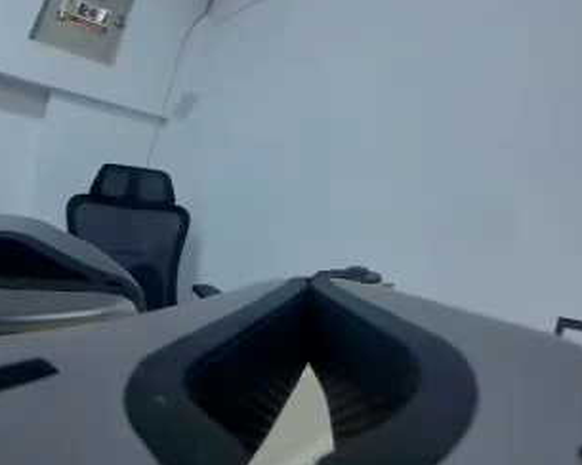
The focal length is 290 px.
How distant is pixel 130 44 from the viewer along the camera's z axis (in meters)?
1.19

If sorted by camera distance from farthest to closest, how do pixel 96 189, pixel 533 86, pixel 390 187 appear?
pixel 96 189, pixel 390 187, pixel 533 86

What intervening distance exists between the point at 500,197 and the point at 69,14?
187.6 cm

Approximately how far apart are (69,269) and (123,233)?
44.65 inches

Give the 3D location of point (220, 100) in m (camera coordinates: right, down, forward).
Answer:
(-0.350, -0.621, 1.261)

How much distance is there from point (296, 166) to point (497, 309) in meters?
0.74

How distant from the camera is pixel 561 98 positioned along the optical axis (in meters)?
0.46

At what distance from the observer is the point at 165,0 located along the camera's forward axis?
1.21 meters

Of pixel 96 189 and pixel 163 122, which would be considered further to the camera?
pixel 163 122

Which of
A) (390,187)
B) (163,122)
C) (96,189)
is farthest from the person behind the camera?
(163,122)

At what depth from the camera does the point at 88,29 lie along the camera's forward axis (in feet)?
3.35

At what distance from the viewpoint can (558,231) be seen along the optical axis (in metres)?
0.53

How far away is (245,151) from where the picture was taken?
1.16 metres

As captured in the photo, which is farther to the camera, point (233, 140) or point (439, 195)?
point (233, 140)

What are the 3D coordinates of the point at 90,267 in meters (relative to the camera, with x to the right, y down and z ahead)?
(-0.084, 0.019, 0.113)

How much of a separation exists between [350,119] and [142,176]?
0.87 meters

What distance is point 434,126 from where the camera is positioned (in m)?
0.68

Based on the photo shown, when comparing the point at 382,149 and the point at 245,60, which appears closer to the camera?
the point at 382,149

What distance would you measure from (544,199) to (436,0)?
0.63m

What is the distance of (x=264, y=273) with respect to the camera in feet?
3.67

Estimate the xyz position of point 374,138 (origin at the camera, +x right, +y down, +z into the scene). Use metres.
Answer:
(0.251, -0.271, 0.798)

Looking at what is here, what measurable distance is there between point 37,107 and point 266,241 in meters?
1.24

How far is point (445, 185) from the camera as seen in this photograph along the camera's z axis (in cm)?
68.7
